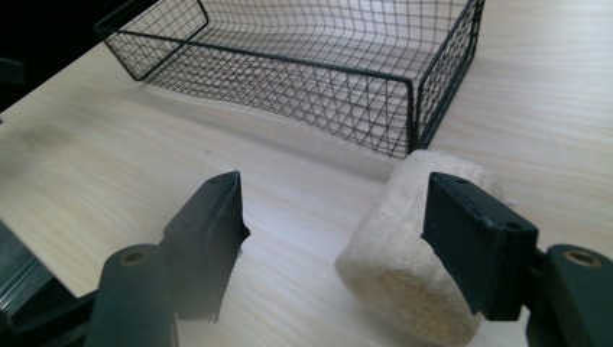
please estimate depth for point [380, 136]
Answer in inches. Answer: 9.9 in
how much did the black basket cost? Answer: i can't tell the price of the basket from a photo.
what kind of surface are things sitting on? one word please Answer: table
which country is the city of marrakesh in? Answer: morocco
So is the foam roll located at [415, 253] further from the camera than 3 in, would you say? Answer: yes
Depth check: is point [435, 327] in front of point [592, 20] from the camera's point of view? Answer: yes
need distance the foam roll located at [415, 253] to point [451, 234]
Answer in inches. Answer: 1.8 in
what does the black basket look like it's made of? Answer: metal wire mesh
